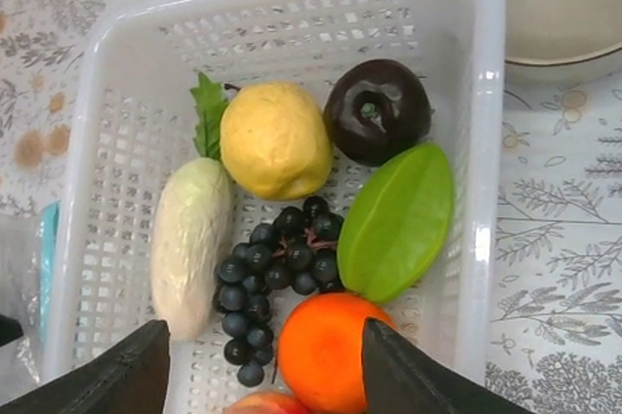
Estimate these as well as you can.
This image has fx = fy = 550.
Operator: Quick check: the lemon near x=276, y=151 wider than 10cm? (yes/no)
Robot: no
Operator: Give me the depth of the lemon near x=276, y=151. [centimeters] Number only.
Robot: 33.0
